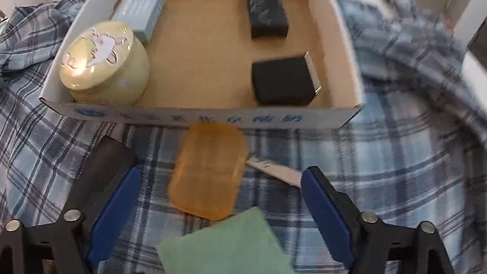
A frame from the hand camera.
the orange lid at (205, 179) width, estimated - 0.041 metres
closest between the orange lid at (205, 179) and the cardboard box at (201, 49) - the orange lid
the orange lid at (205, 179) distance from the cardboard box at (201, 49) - 0.116 metres
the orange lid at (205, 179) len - 0.061 metres
